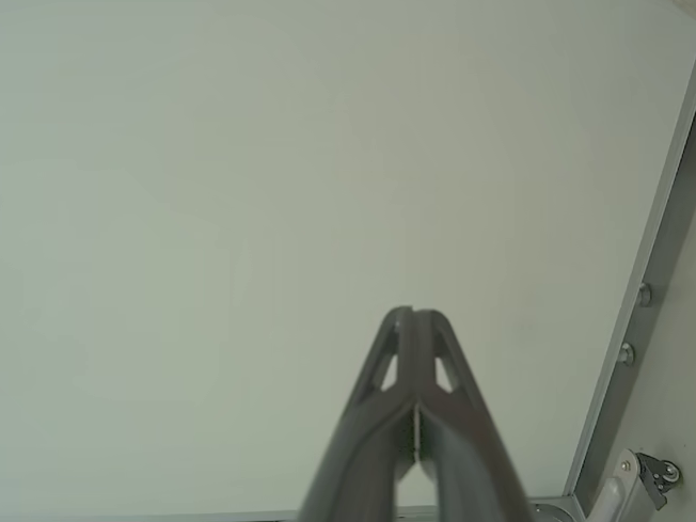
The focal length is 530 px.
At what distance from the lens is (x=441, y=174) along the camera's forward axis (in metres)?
0.65

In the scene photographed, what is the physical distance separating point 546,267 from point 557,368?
0.19 metres

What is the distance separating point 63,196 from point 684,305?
83.7 cm

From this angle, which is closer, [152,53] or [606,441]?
[152,53]

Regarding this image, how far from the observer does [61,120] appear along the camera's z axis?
619mm

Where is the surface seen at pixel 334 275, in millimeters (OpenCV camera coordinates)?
(-16, 21, 712)

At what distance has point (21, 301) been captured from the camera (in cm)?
70.9

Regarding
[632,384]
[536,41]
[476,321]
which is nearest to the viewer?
[536,41]

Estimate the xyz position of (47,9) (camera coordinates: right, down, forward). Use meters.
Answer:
(-0.312, -0.262, 0.573)

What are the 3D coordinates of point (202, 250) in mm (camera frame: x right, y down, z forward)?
(-184, -13, 690)

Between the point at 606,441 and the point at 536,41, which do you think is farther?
the point at 606,441

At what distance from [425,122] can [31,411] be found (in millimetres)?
693

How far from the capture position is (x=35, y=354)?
0.75 m

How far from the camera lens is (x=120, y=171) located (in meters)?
0.65

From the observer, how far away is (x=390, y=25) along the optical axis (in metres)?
0.58

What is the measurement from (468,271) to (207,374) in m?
0.40

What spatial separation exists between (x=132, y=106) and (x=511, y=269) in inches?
20.25

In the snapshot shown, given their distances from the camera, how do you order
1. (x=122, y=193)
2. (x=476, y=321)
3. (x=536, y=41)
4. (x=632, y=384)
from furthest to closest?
1. (x=632, y=384)
2. (x=476, y=321)
3. (x=122, y=193)
4. (x=536, y=41)

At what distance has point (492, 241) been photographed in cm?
69.2

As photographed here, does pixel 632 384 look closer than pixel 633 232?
No

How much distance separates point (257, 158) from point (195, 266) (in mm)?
166

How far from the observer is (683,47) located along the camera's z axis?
0.58 meters

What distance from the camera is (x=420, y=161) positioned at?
2.122ft
